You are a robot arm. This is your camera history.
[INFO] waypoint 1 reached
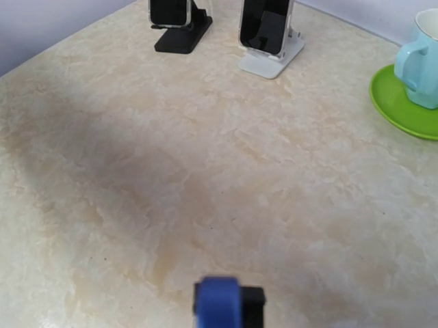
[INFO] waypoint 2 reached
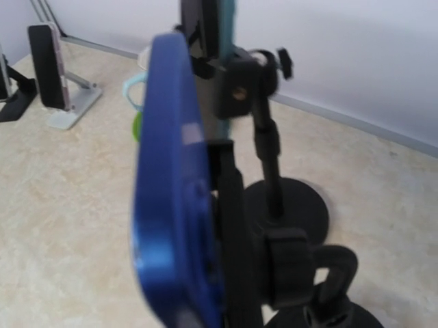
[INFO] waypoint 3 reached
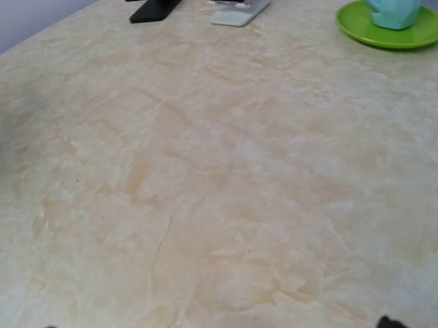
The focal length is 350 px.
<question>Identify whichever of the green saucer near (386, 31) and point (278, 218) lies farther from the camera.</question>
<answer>The green saucer near (386, 31).</answer>
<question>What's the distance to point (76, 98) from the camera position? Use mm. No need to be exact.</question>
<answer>448 millimeters.</answer>
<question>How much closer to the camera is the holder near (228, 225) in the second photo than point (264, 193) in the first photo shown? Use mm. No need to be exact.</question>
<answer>293 millimeters.</answer>
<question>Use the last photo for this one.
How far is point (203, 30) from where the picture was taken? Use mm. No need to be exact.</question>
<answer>519 millimeters.</answer>
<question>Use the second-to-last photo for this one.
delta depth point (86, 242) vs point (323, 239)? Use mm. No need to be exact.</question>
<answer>67 millimeters.</answer>
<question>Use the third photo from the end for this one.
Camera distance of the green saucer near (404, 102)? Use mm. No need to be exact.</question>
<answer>432 millimeters.</answer>
